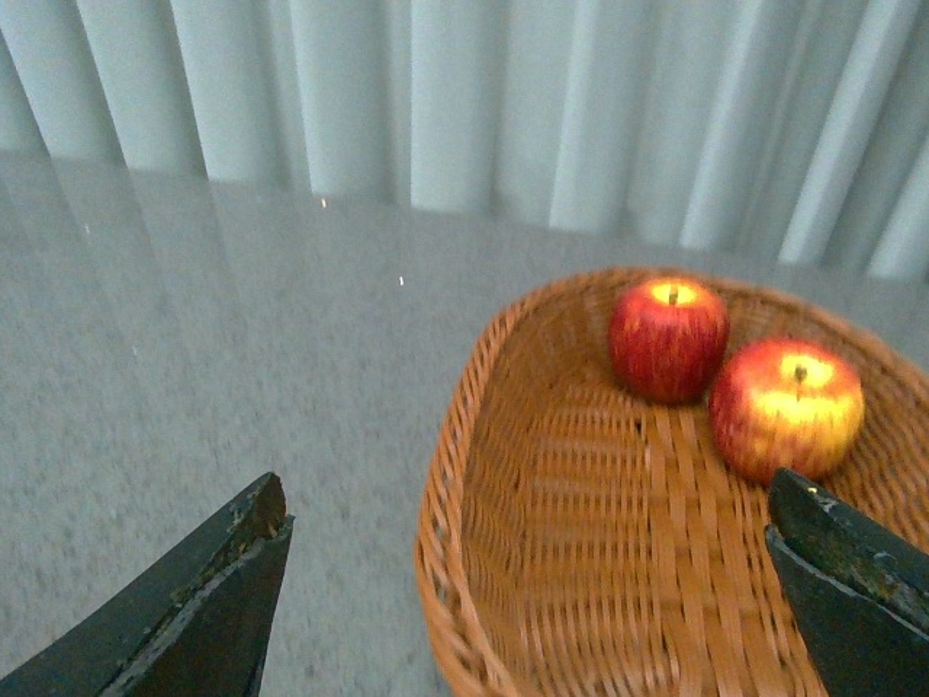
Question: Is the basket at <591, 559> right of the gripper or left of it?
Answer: Right.

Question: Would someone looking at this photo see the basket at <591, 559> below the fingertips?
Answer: Yes.

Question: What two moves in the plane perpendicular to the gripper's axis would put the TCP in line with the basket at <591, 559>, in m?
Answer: Right 0.050 metres; down 0.146 metres.

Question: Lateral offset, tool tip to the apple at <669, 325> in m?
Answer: Right 0.105 metres.

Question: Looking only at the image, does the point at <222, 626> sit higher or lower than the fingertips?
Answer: Lower.

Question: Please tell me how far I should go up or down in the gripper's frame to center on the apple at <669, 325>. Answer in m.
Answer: Down 0.076 metres.

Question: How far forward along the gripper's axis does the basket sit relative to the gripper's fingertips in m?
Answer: 0.108 metres.

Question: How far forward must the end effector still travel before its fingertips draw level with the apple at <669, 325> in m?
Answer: 0.208 metres.

